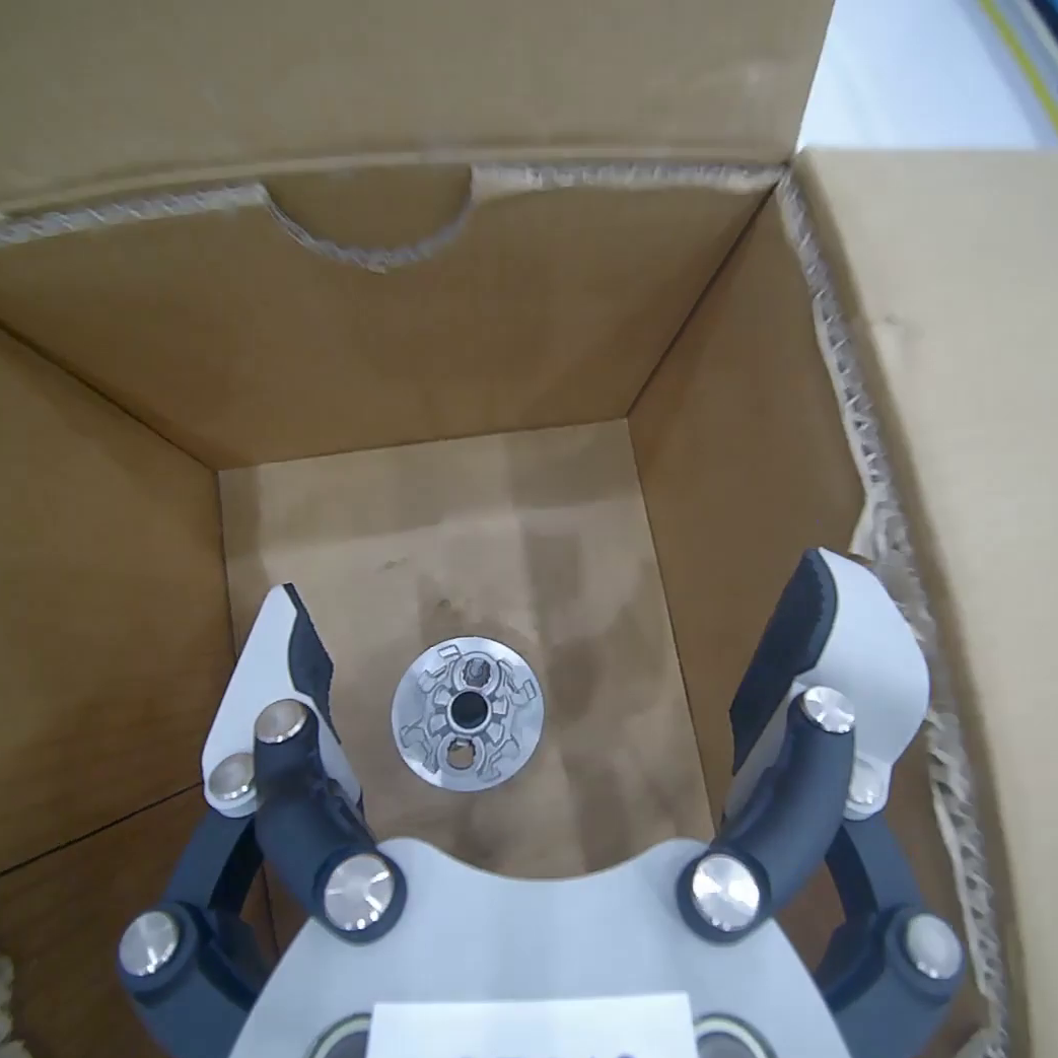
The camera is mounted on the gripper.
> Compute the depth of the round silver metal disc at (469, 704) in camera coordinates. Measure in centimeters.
Approximately 23.7 cm.
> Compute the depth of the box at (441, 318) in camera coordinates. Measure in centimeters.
Approximately 16.7 cm.
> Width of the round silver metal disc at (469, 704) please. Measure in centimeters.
Approximately 7.2 cm.
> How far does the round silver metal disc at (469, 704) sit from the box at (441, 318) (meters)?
Approximately 0.171 m.
